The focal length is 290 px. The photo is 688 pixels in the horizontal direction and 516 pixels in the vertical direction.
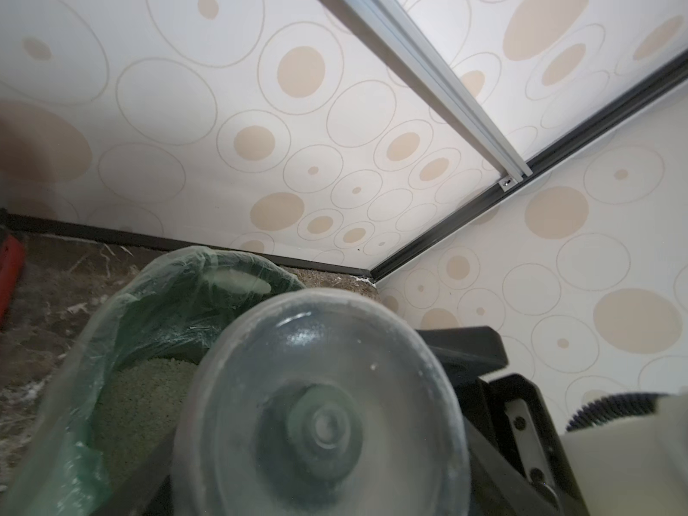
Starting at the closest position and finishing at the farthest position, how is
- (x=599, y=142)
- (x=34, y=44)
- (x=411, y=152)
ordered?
(x=34, y=44) < (x=411, y=152) < (x=599, y=142)

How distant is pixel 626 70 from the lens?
52.7cm

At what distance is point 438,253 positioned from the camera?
2.654 ft

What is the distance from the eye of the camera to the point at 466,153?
1.904 ft

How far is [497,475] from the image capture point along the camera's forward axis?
0.222ft

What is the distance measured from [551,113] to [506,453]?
0.61 m

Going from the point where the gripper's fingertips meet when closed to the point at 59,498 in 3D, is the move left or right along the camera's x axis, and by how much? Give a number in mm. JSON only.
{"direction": "left", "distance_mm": 109}

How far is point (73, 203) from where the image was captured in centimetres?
37.0

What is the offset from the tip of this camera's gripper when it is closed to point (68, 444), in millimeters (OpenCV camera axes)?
(-112, 25, 20)

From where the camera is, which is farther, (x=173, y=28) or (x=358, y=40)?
(x=358, y=40)

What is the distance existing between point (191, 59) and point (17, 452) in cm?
40.1

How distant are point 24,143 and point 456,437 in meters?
0.47

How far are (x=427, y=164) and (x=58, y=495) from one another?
1.960 feet

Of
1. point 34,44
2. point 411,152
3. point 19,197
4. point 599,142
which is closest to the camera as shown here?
point 34,44

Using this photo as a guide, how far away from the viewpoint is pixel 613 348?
0.57 metres

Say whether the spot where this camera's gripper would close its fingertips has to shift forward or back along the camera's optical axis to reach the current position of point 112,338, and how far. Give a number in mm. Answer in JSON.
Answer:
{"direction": "forward", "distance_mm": 47}

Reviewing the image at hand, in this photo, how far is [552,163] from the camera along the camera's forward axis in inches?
25.59

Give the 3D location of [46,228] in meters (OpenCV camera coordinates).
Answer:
(-0.403, -0.037, 0.357)

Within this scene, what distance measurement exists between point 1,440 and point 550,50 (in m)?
0.78

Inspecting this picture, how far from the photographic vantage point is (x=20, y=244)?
30.0 centimetres

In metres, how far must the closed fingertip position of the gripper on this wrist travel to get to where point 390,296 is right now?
0.81

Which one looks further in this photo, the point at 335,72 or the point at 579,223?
the point at 579,223

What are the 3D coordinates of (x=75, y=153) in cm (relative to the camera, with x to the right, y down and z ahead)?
(-32.4, -11.8, 32.2)

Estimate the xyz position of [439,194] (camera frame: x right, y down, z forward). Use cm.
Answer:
(21.2, -13.5, 67.4)

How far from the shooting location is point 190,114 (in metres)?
0.34

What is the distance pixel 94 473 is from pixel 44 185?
15.29 inches

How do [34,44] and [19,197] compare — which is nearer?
[34,44]
